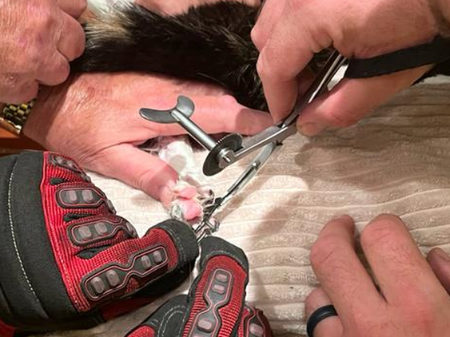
Along the camera's viewing axis, the red and black glove at column 52, row 250 is 564mm out.
Along the camera's viewing axis, the ring cutter tool at column 288, row 124 is 618mm out.
Along the camera's viewing axis, the point at column 446, row 156 is 641mm out.
Along the camera's viewing axis, the black and white cat is 711mm out.
Along the camera's viewing axis, the point at column 121, row 160 is 684mm out.
